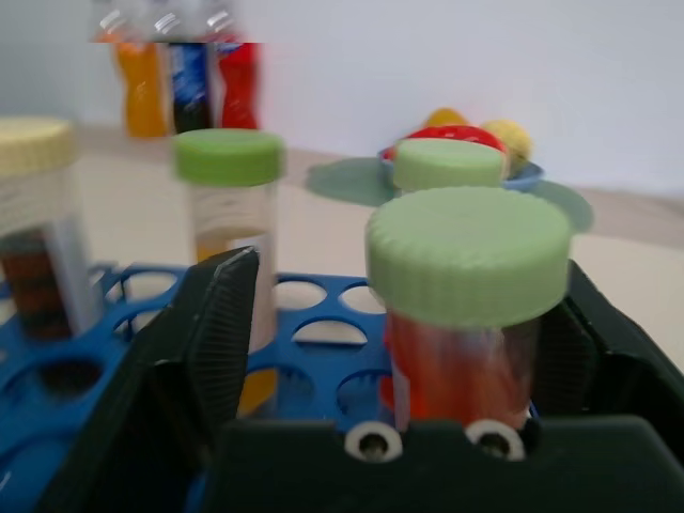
more distant: the spot at pixel (319, 376) or the spot at pixel (531, 264): The spot at pixel (319, 376)
depth reading for the spot at pixel (19, 186): 132 millimetres
more distant: the spot at pixel (230, 199) or the spot at pixel (583, 377): The spot at pixel (230, 199)
the spot at pixel (378, 229) depth from viewpoint: 72 millimetres
